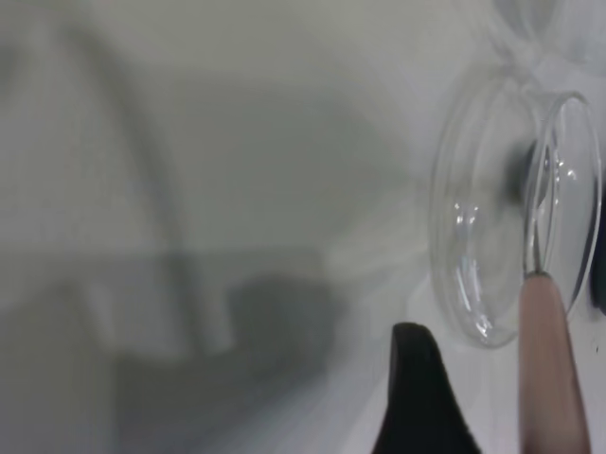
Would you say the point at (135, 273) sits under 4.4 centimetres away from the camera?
Nope.
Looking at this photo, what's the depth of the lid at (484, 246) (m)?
I'd say 0.202 metres.
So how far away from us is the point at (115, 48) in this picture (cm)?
About 8.6 centimetres from the camera.
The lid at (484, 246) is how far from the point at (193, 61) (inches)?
~5.4 inches
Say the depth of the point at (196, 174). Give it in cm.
Estimated at 10.0 centimetres.
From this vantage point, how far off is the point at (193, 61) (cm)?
Close to 9.7 centimetres.
